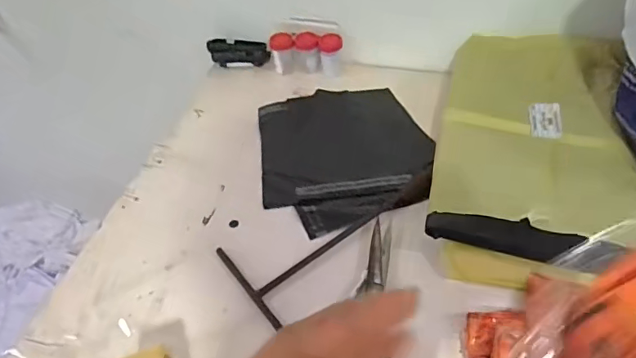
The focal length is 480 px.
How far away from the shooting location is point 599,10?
771mm

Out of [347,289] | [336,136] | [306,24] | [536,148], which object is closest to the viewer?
[347,289]

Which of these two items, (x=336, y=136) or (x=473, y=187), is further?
(x=336, y=136)

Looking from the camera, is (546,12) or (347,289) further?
(546,12)

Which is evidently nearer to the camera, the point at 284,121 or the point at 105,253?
the point at 105,253

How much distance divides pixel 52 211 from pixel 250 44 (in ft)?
3.688

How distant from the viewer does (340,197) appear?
0.688m

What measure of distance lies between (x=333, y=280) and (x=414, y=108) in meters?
0.372

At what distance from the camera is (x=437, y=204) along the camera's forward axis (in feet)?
1.985

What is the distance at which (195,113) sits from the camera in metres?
0.848

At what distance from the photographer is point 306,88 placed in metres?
0.868

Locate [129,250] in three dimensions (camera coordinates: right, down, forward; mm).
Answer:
(-254, 96, 650)

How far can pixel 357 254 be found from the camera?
2.051ft

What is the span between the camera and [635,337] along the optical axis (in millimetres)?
166

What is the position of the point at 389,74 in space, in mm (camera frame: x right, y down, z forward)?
(132, -192, 892)

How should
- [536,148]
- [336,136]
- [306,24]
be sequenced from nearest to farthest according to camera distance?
[536,148], [336,136], [306,24]

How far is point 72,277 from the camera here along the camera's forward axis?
2.016 feet

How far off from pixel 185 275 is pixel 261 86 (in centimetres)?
41.0

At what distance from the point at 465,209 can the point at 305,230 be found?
211 mm

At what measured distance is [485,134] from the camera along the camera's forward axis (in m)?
0.687

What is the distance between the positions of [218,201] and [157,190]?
101 mm

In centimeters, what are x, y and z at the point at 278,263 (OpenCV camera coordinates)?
(-5.1, 10.9, 62.1)

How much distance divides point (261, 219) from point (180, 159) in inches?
7.63
